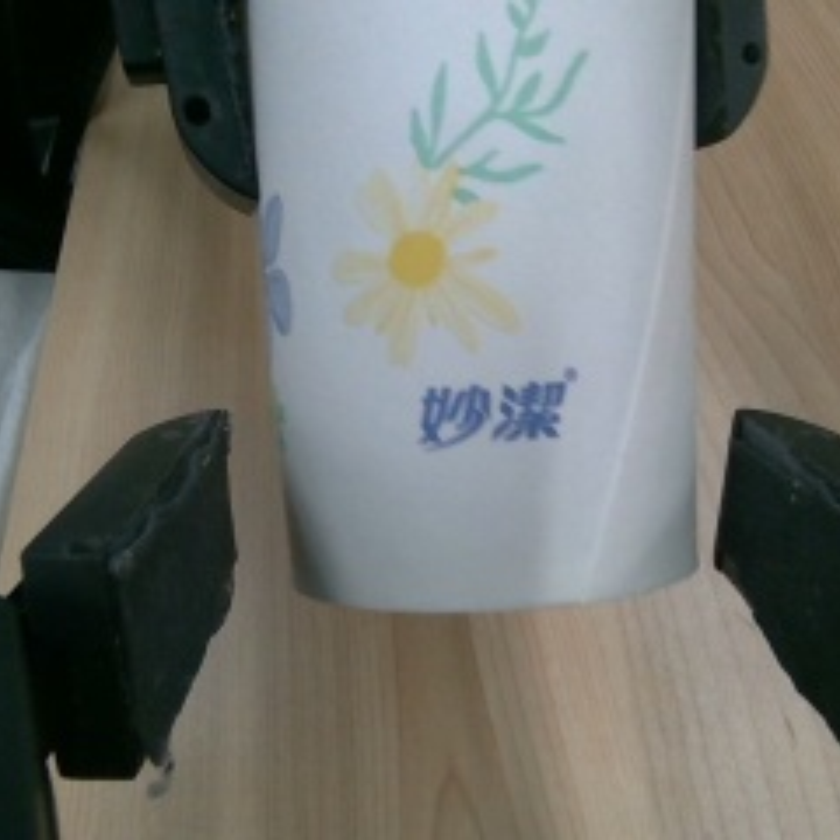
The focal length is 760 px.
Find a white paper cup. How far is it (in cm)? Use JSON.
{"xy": [474, 127], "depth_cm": 8.3}
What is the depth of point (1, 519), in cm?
24.9
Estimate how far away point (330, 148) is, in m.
0.087
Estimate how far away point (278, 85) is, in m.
0.090
